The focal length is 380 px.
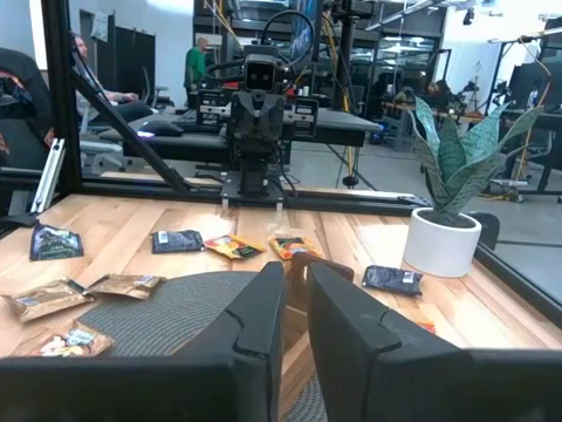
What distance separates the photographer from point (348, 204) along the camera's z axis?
30.85 inches

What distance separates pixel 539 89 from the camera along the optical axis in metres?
4.349

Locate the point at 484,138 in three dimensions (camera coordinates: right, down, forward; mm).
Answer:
(277, -98, 532)

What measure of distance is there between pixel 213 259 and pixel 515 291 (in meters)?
0.414

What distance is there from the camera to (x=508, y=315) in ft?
1.538

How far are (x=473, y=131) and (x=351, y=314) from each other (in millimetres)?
536

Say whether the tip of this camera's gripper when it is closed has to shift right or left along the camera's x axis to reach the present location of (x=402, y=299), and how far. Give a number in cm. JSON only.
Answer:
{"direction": "right", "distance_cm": 14.5}

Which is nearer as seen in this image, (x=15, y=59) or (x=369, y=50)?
(x=15, y=59)

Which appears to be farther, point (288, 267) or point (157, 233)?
point (157, 233)

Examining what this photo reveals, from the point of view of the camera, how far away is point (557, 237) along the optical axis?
3.288m

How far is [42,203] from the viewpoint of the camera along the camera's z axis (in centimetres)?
63.7

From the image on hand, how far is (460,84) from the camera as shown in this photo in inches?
184.85

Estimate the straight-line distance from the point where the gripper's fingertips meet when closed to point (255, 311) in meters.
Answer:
0.038

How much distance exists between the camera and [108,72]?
4.435 m

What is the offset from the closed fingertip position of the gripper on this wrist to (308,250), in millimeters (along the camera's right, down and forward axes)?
(36, 41, 481)

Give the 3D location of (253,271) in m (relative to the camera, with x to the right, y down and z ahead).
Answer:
(-0.037, 0.080, 0.505)

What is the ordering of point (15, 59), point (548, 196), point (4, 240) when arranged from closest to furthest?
1. point (4, 240)
2. point (15, 59)
3. point (548, 196)

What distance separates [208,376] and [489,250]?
670 millimetres

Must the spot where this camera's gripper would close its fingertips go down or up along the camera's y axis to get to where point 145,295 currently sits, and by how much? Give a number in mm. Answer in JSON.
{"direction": "down", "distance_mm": 75}

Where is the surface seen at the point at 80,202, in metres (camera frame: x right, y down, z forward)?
(-0.376, -0.016, 0.692)

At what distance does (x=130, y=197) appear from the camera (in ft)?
2.445

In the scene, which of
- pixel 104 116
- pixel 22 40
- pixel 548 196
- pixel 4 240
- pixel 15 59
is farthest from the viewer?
pixel 548 196

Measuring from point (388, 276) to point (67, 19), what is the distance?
2.211ft

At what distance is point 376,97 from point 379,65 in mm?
394

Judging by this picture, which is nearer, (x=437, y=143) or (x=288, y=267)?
(x=288, y=267)

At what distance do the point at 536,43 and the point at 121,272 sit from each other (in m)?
5.366

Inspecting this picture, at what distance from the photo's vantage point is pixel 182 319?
39.3 centimetres
